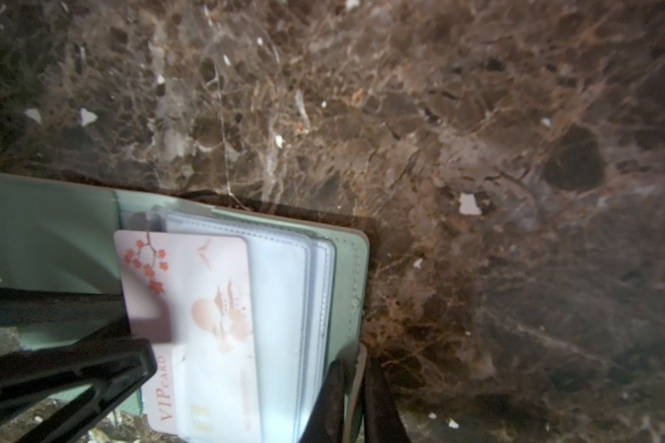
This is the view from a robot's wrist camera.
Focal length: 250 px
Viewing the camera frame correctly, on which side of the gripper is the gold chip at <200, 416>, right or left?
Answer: left
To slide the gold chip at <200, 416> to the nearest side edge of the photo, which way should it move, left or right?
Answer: left
